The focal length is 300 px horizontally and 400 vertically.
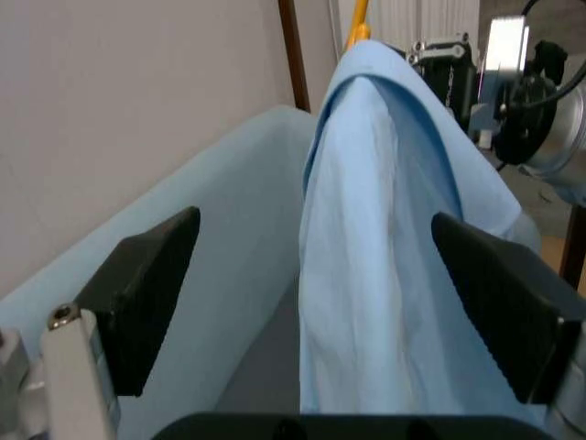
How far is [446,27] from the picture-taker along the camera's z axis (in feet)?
2.99

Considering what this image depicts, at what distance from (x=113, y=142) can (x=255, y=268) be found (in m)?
0.41

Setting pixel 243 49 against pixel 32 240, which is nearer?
pixel 32 240

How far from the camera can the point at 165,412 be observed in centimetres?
64.6

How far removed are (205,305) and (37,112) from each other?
0.42 m

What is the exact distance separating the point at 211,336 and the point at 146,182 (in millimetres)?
315

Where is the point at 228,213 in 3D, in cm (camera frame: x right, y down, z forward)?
(-15.5, -1.7, 73.8)

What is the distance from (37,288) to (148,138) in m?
0.30

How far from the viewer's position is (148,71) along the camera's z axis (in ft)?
2.11

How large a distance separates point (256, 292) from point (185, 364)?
244 mm

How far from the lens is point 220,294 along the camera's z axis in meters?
0.74

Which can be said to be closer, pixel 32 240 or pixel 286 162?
pixel 32 240

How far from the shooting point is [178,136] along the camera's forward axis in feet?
2.35

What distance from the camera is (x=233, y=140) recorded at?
0.78m

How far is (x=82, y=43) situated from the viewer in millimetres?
541

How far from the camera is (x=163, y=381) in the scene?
2.094 ft

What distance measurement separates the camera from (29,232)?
0.51 m

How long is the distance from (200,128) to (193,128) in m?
0.02

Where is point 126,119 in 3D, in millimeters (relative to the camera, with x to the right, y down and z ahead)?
(-344, -161, 618)

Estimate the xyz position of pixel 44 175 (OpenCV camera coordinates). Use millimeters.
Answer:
(-433, -62, 516)
